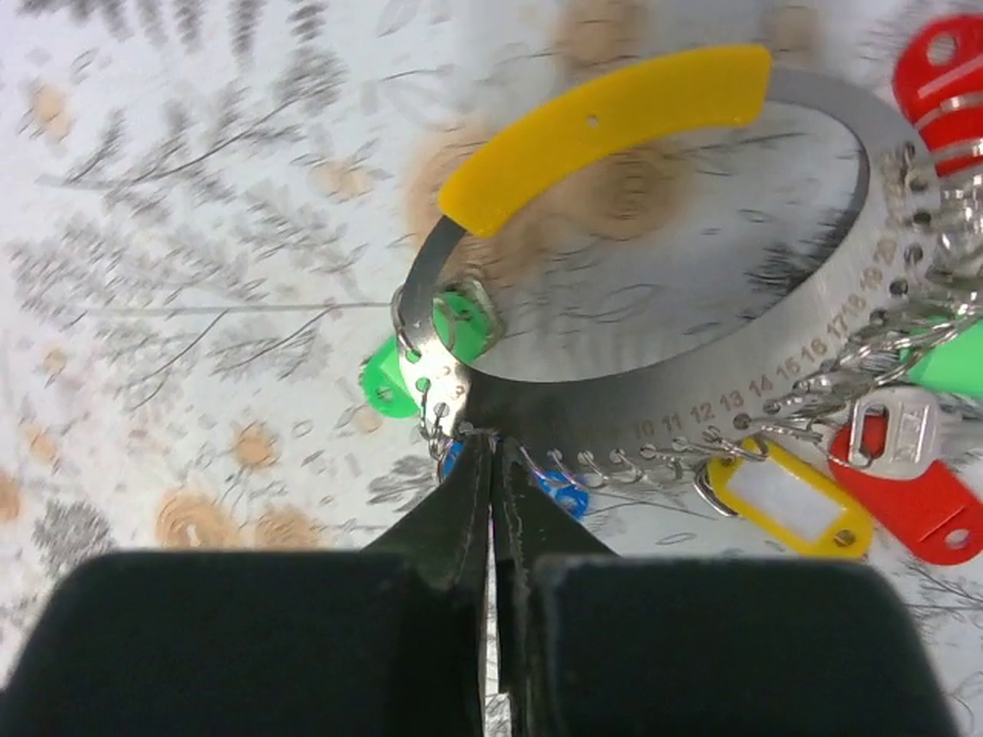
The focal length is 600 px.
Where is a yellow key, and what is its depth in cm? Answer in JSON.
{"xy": [779, 492], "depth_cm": 16.1}
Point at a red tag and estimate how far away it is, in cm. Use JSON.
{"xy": [930, 513], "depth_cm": 15.5}
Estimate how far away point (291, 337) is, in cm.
19.9
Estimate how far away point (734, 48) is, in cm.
13.3
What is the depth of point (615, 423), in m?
0.162
